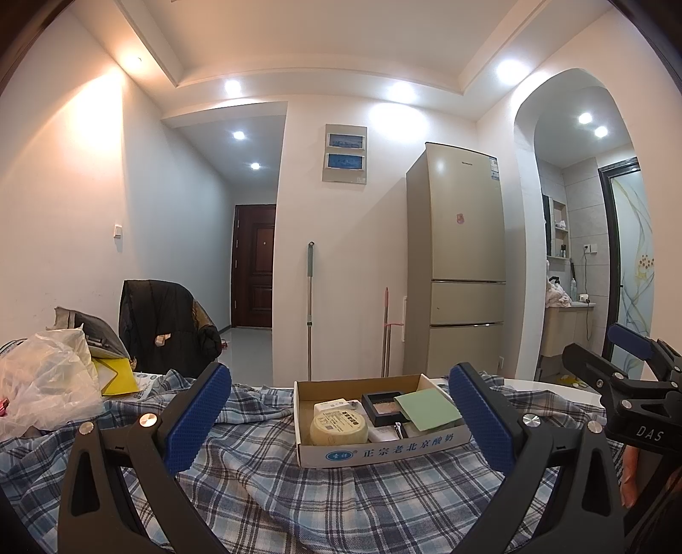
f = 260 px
camera depth of the round yellow tin ... 279 mm
green card (x, y) ... (428, 409)
the plaid cloth at (299, 503) observed depth ... 196 mm
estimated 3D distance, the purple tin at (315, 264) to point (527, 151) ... No purple tin in this image
black tray visible ... Yes
